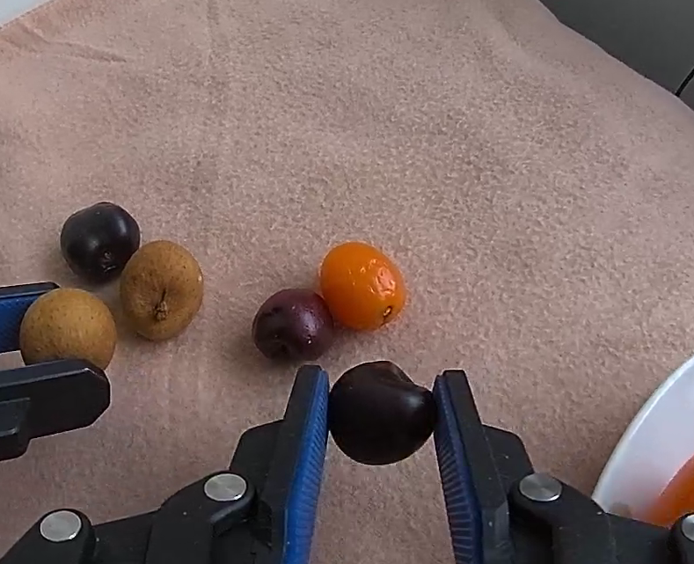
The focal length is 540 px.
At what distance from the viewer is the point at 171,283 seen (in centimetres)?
15.4

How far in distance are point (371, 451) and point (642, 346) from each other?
10.6 centimetres

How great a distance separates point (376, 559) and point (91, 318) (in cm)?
9.7

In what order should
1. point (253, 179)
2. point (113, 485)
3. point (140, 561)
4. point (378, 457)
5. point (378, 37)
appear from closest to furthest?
point (140, 561), point (378, 457), point (113, 485), point (253, 179), point (378, 37)

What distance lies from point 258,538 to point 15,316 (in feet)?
0.311

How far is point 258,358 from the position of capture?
0.165 metres

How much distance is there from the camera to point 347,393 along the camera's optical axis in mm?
119

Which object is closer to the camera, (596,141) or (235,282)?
(235,282)

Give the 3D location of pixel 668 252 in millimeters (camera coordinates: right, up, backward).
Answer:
(124, 10, -183)

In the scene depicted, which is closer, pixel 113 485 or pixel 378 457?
pixel 378 457

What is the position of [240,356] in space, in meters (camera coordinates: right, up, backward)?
(-0.033, -0.023, -0.165)

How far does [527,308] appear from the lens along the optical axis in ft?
0.566

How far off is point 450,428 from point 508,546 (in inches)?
1.20

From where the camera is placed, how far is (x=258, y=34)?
24.3 cm

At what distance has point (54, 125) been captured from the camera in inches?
8.34

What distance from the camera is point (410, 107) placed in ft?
0.714

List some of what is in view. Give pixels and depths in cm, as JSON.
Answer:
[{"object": "dark purple plum", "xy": [379, 425], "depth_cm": 11.5}, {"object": "peach-pink towel", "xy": [371, 115], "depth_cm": 21.5}, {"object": "small orange kumquat", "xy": [362, 284], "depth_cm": 15.7}]

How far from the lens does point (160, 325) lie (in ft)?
0.505
